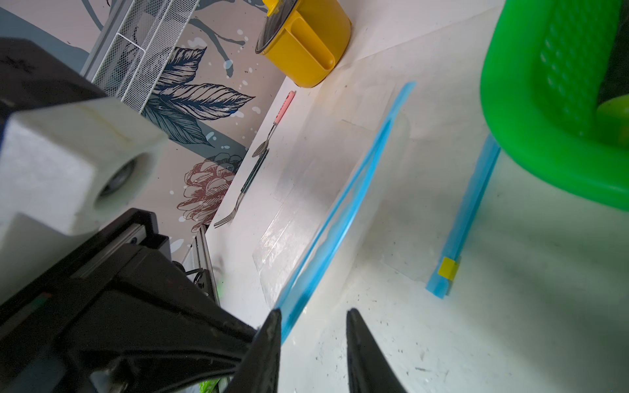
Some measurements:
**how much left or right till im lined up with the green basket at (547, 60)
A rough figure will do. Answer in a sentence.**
The off-center distance of the green basket at (547, 60) from the gripper centerline is 11 centimeters right.

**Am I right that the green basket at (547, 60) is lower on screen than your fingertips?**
No.

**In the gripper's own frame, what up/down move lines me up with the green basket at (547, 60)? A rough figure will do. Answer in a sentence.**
The up/down move of the end effector in its own frame that lines it up with the green basket at (547, 60) is 9 centimeters up.

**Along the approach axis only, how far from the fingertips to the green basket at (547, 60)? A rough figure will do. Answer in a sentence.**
The gripper's remaining advance to be level with the green basket at (547, 60) is 6 centimeters.

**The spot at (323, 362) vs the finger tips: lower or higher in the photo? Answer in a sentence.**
The spot at (323, 362) is lower in the photo.

